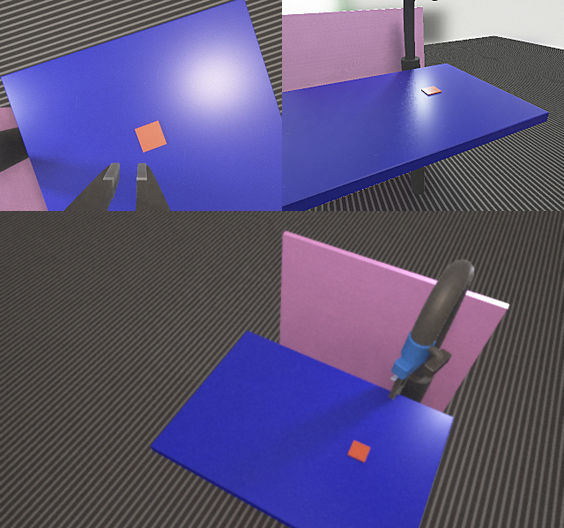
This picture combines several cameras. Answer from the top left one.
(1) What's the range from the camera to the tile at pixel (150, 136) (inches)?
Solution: 16.3 inches
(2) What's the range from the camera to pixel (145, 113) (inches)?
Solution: 16.4 inches
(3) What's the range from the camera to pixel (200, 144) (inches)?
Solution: 16.5 inches
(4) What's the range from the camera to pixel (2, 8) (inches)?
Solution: 49.9 inches
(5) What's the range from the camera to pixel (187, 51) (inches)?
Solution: 16.3 inches
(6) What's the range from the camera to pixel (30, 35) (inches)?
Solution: 50.1 inches
